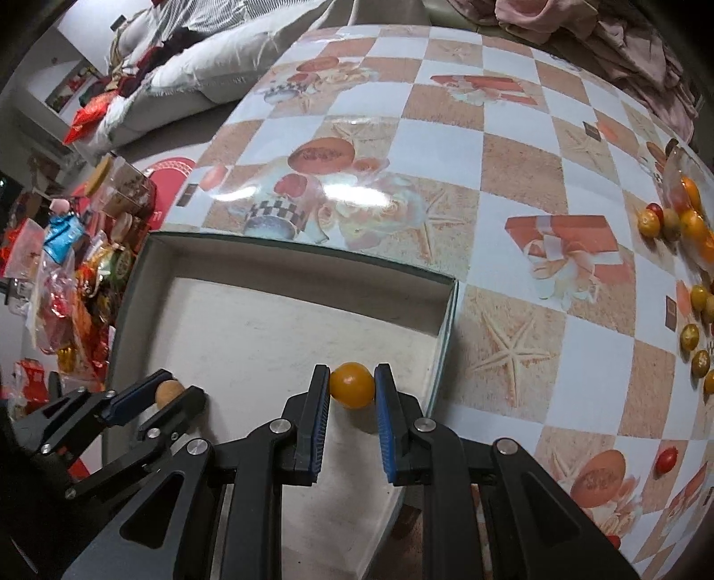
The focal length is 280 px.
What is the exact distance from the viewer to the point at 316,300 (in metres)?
0.15

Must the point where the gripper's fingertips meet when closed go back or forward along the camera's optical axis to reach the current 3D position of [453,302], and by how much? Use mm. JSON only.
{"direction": "back", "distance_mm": 22}

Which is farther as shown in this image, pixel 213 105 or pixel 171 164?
pixel 213 105

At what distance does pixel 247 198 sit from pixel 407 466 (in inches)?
7.88

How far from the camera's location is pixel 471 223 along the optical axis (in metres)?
0.15

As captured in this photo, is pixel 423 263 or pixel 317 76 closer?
pixel 423 263

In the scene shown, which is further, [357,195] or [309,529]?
[357,195]

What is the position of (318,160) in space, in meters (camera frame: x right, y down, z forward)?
(-0.023, -0.107, 0.182)

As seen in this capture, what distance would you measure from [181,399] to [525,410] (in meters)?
0.19

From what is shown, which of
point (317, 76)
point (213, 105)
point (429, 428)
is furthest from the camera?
point (213, 105)

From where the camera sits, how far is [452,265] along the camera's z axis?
144 mm

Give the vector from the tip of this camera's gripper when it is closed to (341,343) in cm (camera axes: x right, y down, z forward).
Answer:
(-0.6, -1.6, 1.5)

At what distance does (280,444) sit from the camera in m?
0.07

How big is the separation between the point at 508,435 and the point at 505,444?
0.07m

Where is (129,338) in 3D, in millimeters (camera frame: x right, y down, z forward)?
(-167, 26, 157)

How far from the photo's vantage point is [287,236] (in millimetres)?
171

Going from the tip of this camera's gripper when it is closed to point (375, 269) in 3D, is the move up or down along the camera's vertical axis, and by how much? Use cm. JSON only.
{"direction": "up", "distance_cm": 5.3}

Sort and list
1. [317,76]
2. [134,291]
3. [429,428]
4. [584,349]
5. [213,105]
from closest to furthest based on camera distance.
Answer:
[429,428]
[584,349]
[134,291]
[317,76]
[213,105]

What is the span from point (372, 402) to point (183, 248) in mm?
171

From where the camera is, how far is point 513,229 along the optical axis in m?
0.14

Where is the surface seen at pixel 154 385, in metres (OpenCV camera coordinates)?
(-0.128, 0.053, 0.141)

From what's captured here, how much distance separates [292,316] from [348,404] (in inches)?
2.44

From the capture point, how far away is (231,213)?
189 mm

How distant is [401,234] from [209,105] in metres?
1.45

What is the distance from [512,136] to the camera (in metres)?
0.15

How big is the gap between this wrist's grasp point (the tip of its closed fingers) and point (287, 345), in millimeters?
44

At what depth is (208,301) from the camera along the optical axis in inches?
6.70
